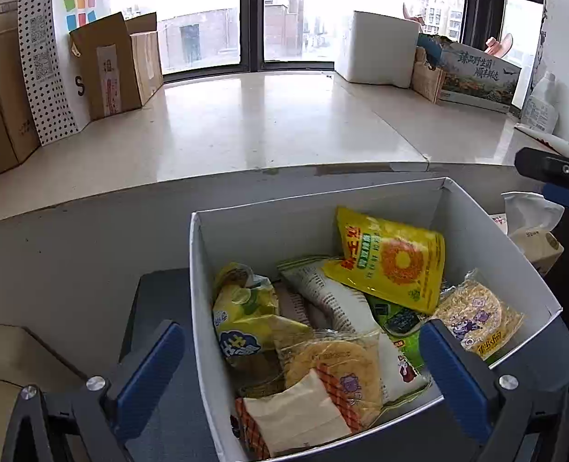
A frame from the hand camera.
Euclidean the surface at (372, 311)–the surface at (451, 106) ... 21.0 inches.
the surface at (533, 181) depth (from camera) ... 13.6 inches.
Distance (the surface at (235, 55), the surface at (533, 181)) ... 30.2 inches.
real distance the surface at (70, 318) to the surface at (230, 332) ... 15.7 inches.
